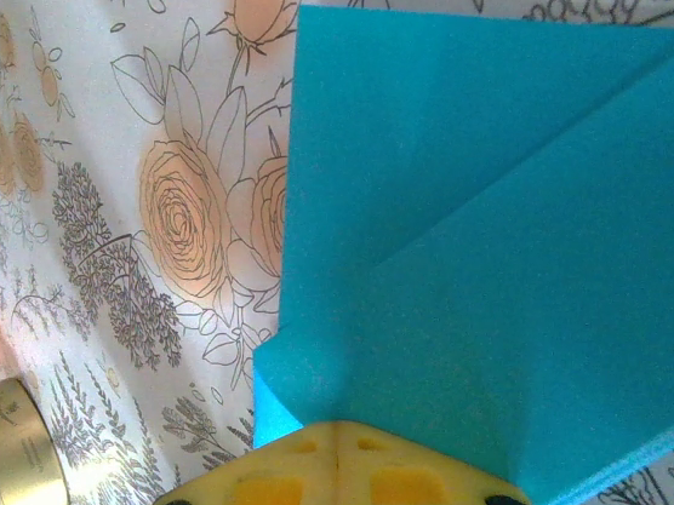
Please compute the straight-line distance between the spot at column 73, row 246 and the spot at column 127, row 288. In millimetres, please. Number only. 41
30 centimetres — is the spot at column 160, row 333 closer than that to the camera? yes
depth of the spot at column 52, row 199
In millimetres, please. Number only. 172
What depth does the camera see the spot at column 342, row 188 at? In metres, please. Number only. 0.080
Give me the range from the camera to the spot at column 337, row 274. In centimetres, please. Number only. 8.5
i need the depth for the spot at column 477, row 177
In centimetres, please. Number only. 6.5
